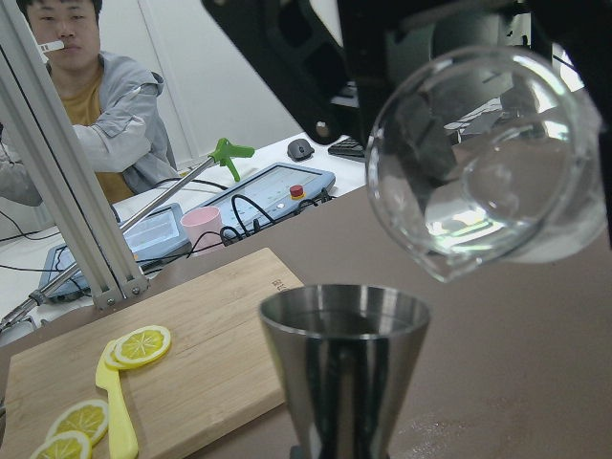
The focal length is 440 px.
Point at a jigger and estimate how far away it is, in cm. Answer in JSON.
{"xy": [345, 343], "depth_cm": 9.8}
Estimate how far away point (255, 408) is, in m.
0.385
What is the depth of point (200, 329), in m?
0.483
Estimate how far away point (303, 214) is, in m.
0.702
